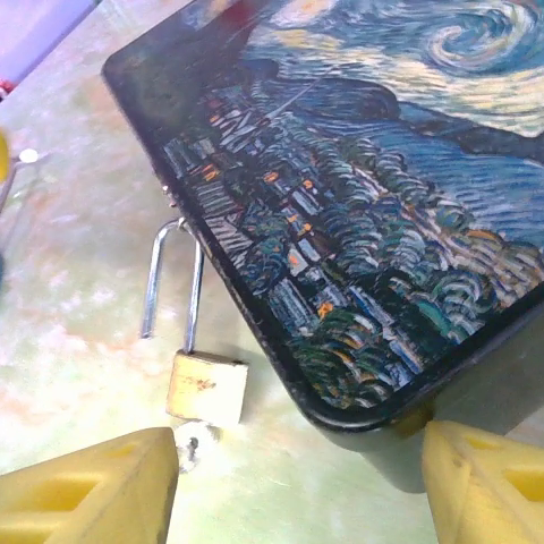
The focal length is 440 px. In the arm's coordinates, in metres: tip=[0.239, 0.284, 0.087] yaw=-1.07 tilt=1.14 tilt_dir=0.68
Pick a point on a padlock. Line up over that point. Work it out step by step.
Padlock: pixel (209, 382)
Where the gripper would land: (382, 509)
Offset right in the image ~ -0.058 m
Offset up in the image ~ 0.048 m
Image right, in the arm's axes = (cos(yaw), sin(yaw)) = (cos(-1.07), sin(-1.07)) = (0.480, -0.877)
Image up, in the arm's axes = (-sin(yaw), cos(yaw)) = (0.877, 0.480)
Move = offset right * image right + offset up * image up = -0.058 * (0.480, -0.877) + 0.048 * (0.877, 0.480) = (0.014, 0.074) m
Goal = tip + move = (0.239, 0.284) + (0.014, 0.074) = (0.253, 0.358) m
Length of the move = sqrt(0.014**2 + 0.074**2) = 0.075 m
Lined up before moving (within 0.02 m)? 0.075 >= 0.02, so no
